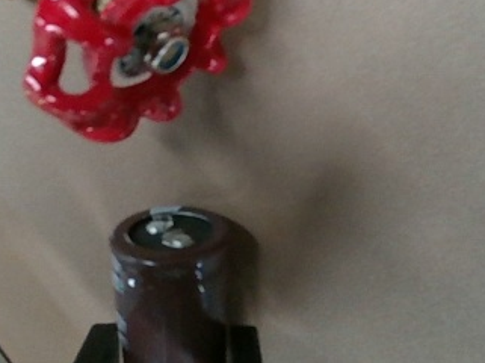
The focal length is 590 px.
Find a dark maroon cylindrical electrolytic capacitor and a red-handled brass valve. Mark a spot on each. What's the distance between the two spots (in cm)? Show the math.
Dark maroon cylindrical electrolytic capacitor: at (168, 248), depth ≈ 13.8 cm
Red-handled brass valve: at (145, 15), depth ≈ 10.2 cm
Offset across the image ≈ 4.6 cm
Depth offset = 13.8 - 10.2 = 3.6 cm
Total distance = √(offset across the image² + depth offset²) = √(4.6² + 3.6²) = 5.8 cm
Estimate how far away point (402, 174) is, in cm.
13.4
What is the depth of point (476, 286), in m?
0.137
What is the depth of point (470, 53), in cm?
12.1
